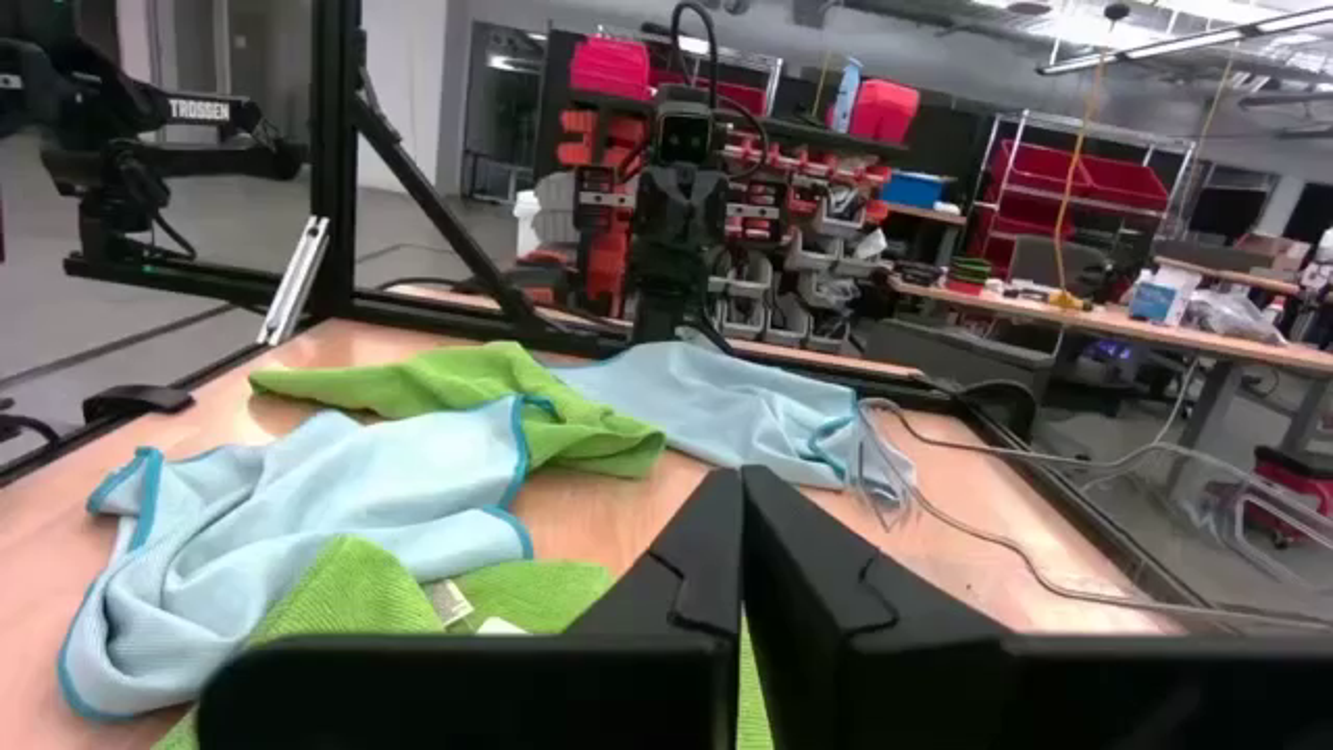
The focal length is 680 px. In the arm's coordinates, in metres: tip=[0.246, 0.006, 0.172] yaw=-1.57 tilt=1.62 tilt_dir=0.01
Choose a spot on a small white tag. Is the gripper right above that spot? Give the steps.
Small white tag: pixel (450, 596)
Spot straight below the gripper: below the picture
Error right in the picture ≈ -0.094 m
Error up in the picture ≈ 0.182 m
Picture right, in the arm's axes = (cos(yaw), sin(yaw)) = (cos(-1.57), sin(-1.57)) = (0.001, -1.000)
Picture up, in the arm's axes = (-sin(yaw), cos(yaw)) = (1.000, 0.001)
Move = error right · picture right + error up · picture up = -0.094 · (0.001, -1.000) + 0.182 · (1.000, 0.001) = (0.182, 0.094) m
Goal = tip + move = (0.246, 0.006) + (0.182, 0.094) = (0.428, 0.100) m
Distance to move = √(0.182² + 0.094²) = 0.205 m
Lined up (within 0.02 m)? 0.205 ≥ 0.02, so no
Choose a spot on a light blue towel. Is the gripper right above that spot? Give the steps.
Light blue towel: pixel (234, 511)
Spot straight below the gripper: below the picture
Error right in the picture ≈ -0.215 m
Error up in the picture ≈ 0.207 m
Picture right, in the arm's axes = (cos(yaw), sin(yaw)) = (cos(-1.57), sin(-1.57)) = (0.001, -1.000)
Picture up, in the arm's axes = (-sin(yaw), cos(yaw)) = (1.000, 0.001)
Move = error right · picture right + error up · picture up = -0.215 · (0.001, -1.000) + 0.207 · (1.000, 0.001) = (0.207, 0.215) m
Goal = tip + move = (0.246, 0.006) + (0.207, 0.215) = (0.453, 0.221) m
Distance to move = √(0.207² + 0.215²) = 0.298 m
Lined up (within 0.02 m)? 0.298 ≥ 0.02, so no
